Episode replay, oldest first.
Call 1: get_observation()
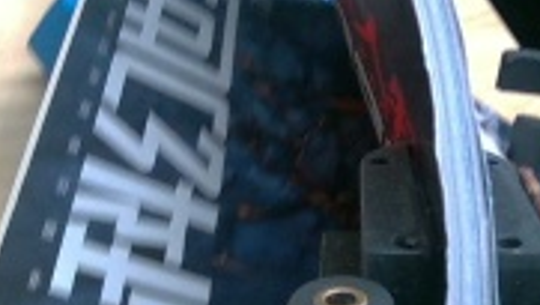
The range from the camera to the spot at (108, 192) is 18 cm.
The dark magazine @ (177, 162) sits 20 cm from the camera.
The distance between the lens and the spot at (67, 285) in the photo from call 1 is 16 cm.
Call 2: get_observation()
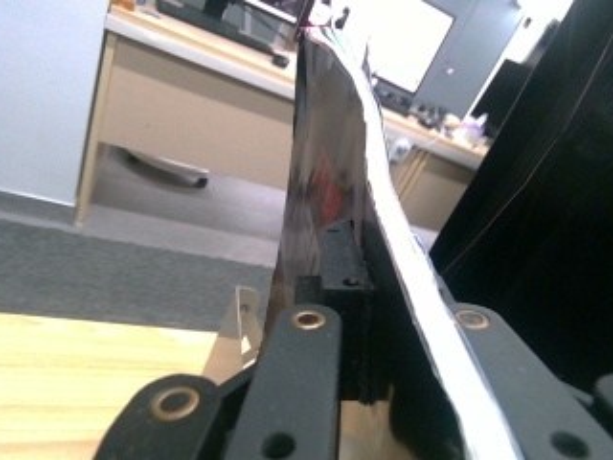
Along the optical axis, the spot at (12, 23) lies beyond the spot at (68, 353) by 73 cm.
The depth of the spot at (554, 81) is 135 cm.
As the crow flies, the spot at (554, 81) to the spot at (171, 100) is 127 cm.
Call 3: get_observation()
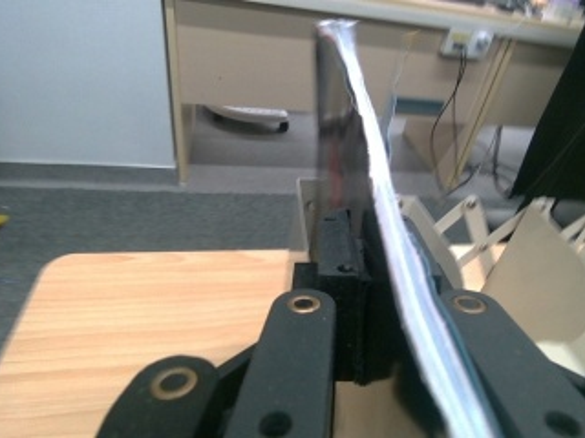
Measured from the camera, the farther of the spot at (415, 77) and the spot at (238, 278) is the spot at (415, 77).
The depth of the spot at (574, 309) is 28 cm.
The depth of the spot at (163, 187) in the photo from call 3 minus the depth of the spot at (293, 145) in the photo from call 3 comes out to -38 cm.
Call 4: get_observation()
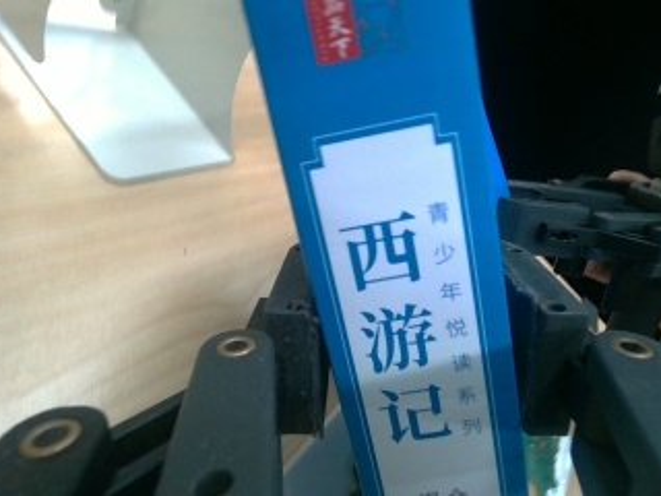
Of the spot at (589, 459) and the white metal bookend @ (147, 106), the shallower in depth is the spot at (589, 459).
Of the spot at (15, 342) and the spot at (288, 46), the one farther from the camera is the spot at (15, 342).
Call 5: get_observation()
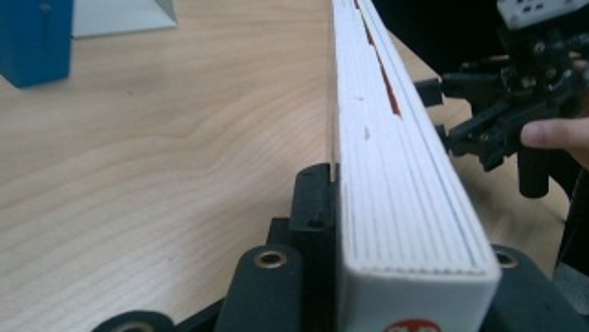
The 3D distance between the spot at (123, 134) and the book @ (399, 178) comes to 20 cm.
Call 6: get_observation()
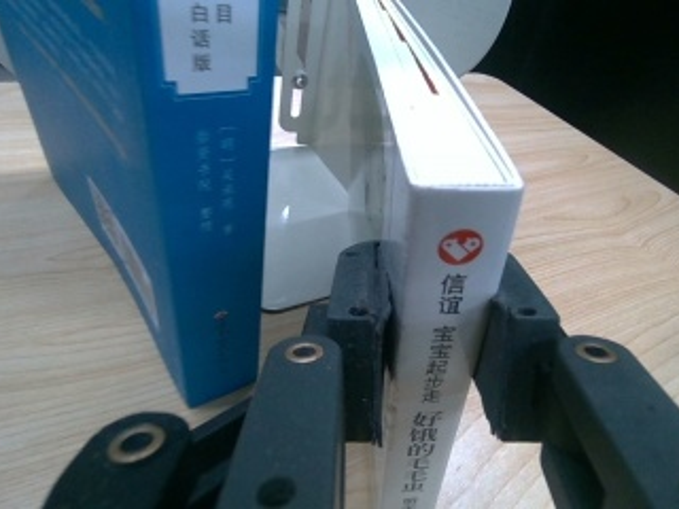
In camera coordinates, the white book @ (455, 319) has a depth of 8 cm.
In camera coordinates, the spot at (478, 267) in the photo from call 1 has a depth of 7 cm.
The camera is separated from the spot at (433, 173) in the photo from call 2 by 176 cm.
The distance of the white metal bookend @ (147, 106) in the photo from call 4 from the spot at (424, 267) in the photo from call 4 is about 27 cm.
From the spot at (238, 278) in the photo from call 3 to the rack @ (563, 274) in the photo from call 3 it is 30 cm.
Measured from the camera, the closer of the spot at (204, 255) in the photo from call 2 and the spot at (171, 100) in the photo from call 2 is the spot at (171, 100) in the photo from call 2.
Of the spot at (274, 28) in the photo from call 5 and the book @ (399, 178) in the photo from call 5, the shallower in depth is the book @ (399, 178) in the photo from call 5.
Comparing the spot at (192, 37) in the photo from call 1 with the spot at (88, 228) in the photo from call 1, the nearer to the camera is the spot at (88, 228) in the photo from call 1.
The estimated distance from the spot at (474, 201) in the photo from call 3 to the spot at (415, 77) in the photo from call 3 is 128 cm.
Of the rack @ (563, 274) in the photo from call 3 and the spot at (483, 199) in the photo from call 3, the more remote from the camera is the spot at (483, 199) in the photo from call 3.
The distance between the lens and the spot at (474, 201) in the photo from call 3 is 31 cm.
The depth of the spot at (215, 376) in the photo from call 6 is 17 cm.
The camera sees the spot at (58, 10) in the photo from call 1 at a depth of 22 cm.
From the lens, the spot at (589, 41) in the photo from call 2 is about 128 cm away.
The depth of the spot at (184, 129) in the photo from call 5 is 25 cm.
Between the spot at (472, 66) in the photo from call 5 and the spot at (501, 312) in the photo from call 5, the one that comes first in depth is the spot at (501, 312) in the photo from call 5.
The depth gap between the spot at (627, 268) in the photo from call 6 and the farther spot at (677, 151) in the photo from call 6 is 62 cm.
